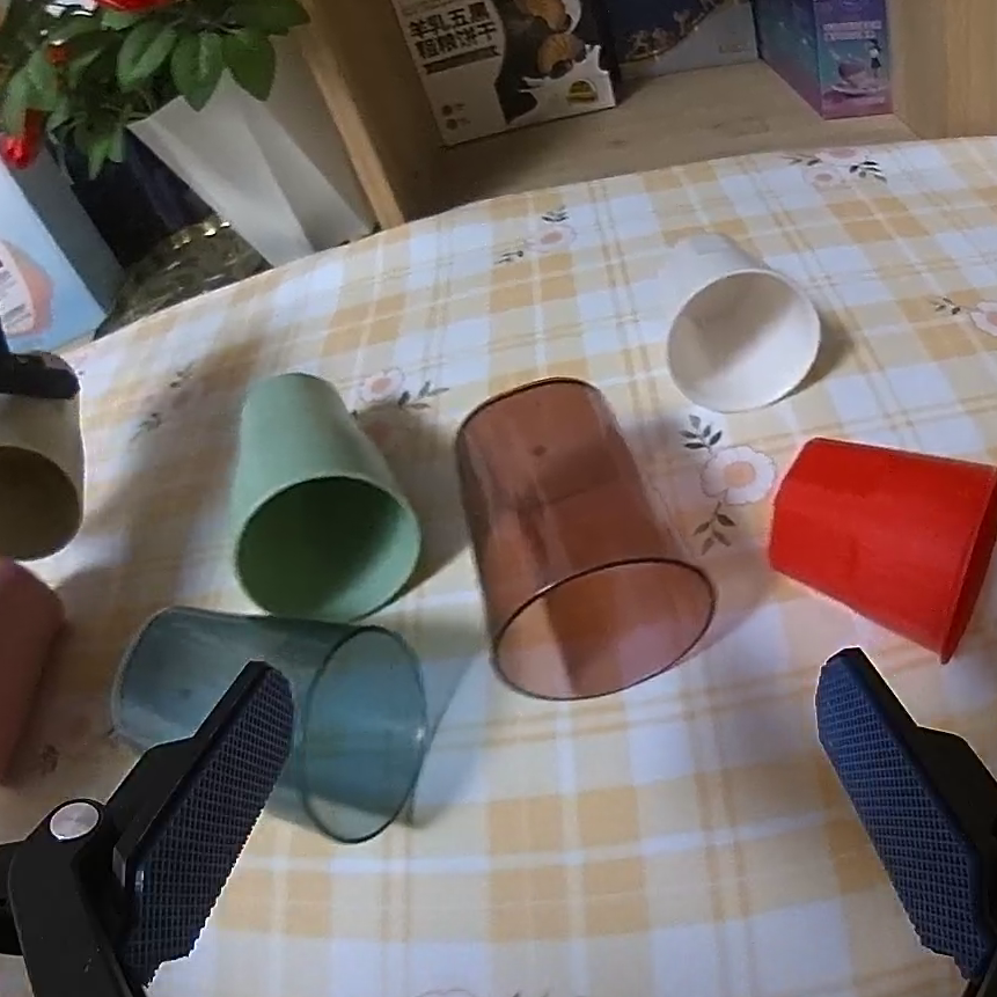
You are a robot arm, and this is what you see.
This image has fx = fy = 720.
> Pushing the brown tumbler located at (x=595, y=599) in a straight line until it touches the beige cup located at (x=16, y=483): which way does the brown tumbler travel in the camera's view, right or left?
left
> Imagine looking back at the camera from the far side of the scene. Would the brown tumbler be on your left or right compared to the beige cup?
left
